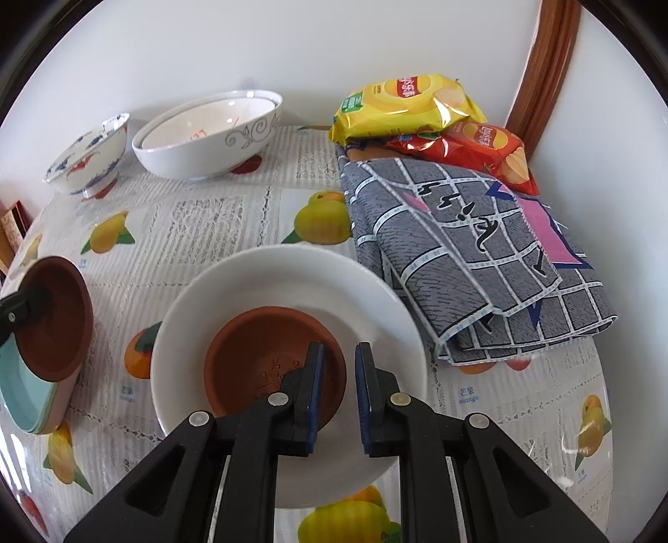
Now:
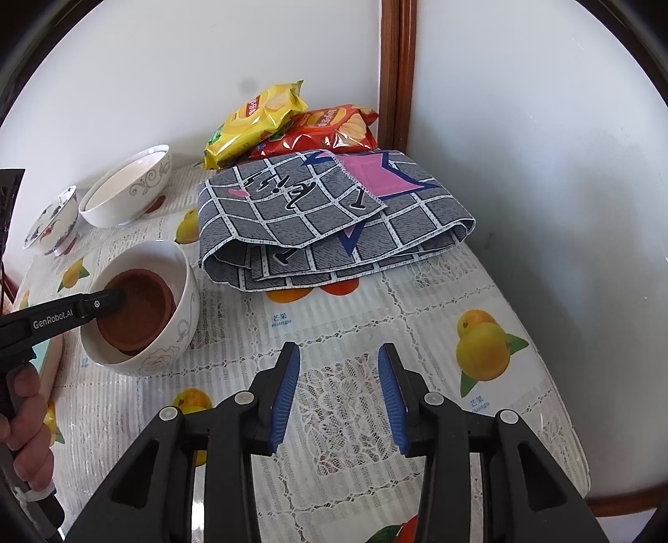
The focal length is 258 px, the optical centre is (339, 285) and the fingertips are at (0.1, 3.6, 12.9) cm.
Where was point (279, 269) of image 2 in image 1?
[487, 339]
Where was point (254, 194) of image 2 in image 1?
[435, 212]
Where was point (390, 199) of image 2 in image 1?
[560, 270]
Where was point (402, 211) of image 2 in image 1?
[571, 290]
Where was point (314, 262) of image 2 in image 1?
[511, 334]
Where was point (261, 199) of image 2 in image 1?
[447, 224]
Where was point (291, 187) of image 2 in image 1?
[476, 219]
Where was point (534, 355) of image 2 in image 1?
[610, 438]
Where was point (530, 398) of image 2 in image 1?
[601, 474]
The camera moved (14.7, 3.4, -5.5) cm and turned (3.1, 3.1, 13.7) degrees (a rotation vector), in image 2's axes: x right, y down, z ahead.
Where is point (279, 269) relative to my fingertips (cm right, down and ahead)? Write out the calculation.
In image 1: (487, 339)
Lens distortion: too large to triangulate
Estimated depth ≈ 20.9 cm
Right of the camera = (x − centre x) × depth / focal length = (279 − 339) × 20.9 / 258 = -4.9 cm
Down from the camera = (y − centre y) × depth / focal length = (269 − 285) × 20.9 / 258 = -1.3 cm
Offset = (right, down, depth) − fingertips = (-4.9, -1.3, 20.9) − (0.1, 3.6, 12.9) = (-5.0, -4.9, 8.0) cm
Is that point where the fingertips would close? no
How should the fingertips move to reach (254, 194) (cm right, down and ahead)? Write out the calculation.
In image 1: (435, 212)
Lens distortion: too large to triangulate
Estimated depth ≈ 26.0 cm
Right of the camera ≈ -9.4 cm
Down from the camera ≈ -9.9 cm
Offset = (right, down, depth) − fingertips = (-9.4, -9.9, 26.0) − (0.1, 3.6, 12.9) = (-9.5, -13.5, 13.1) cm
Is that point where the fingertips would close? no
